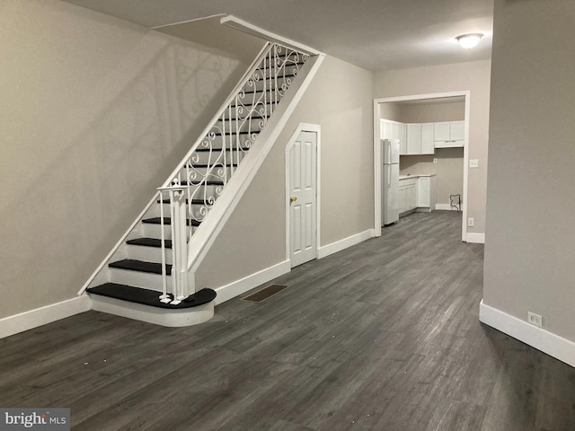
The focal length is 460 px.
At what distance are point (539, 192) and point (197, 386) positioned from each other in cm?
265

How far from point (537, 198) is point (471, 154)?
4062 millimetres

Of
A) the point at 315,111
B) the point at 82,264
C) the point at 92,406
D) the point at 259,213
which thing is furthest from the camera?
the point at 315,111

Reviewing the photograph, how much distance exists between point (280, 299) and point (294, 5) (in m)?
2.70

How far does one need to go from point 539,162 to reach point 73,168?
3719mm

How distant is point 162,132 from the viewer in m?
4.84

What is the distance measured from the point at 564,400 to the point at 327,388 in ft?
4.41

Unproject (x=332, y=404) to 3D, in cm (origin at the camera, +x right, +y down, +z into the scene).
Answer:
(26, 107, 258)

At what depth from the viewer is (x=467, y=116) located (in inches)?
275

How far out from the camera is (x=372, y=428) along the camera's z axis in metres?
2.34

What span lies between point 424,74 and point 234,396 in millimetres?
6007

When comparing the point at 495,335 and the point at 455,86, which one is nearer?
the point at 495,335

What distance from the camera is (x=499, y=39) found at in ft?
11.4

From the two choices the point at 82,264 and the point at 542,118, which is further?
the point at 82,264

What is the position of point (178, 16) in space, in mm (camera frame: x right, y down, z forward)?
(-1008, -1837, 4203)

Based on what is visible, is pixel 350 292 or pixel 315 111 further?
pixel 315 111

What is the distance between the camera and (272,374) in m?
2.95

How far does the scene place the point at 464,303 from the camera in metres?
4.28

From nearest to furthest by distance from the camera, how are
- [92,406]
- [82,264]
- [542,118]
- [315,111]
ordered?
[92,406], [542,118], [82,264], [315,111]

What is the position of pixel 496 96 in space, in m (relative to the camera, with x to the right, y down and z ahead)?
(1.62, -0.92, 3.54)

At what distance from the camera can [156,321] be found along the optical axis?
3865mm

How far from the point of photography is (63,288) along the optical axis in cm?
399

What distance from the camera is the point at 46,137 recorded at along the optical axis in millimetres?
3762
